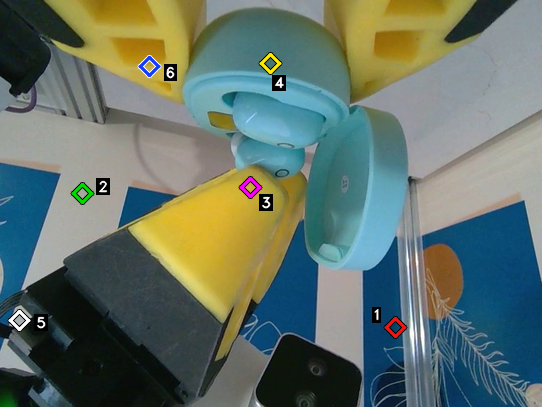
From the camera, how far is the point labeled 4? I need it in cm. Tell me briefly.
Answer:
6.5 cm.
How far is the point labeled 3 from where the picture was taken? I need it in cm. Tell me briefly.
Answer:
Around 8.9 cm.
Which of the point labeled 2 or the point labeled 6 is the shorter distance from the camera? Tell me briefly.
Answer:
Closer: the point labeled 6
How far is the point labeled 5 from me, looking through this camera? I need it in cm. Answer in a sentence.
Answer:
I'd say 54.2 cm.
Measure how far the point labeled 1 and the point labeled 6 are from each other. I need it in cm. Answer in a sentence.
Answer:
The distance is about 79.4 cm.
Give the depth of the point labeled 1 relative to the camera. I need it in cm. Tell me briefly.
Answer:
About 73.8 cm.
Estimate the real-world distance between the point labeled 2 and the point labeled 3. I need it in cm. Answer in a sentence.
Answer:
It comes to 64.5 cm.
